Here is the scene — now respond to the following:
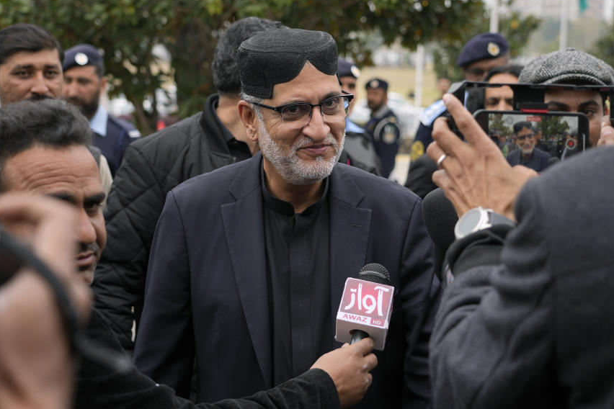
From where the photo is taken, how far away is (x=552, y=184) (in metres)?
1.47

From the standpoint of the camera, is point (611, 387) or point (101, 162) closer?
point (611, 387)

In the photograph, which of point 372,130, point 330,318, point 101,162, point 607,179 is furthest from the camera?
point 372,130

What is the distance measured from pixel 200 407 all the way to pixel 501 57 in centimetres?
513

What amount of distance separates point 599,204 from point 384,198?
1.47 m

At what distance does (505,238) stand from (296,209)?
1.26m

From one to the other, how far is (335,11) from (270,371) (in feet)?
21.0

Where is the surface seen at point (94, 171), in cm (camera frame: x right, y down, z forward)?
(-66, -10, 245)

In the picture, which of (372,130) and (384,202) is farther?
(372,130)

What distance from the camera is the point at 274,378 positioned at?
8.66 feet

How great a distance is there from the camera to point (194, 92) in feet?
26.2

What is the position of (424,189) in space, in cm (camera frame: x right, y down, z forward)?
(70, -9, 466)

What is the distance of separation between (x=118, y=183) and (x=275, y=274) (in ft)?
4.53

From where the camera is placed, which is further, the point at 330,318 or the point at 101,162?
the point at 101,162

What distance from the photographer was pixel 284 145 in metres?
2.94

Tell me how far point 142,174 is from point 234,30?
0.92m

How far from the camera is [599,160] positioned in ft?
4.84

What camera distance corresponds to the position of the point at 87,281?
2.39 meters

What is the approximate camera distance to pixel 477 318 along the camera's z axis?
163 centimetres

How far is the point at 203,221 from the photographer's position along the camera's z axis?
2.83 metres

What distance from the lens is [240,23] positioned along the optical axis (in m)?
4.11

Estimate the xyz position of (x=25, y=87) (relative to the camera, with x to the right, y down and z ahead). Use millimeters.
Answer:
(-1895, -788, 5286)

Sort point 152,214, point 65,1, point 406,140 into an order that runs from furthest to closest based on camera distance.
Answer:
point 406,140, point 65,1, point 152,214
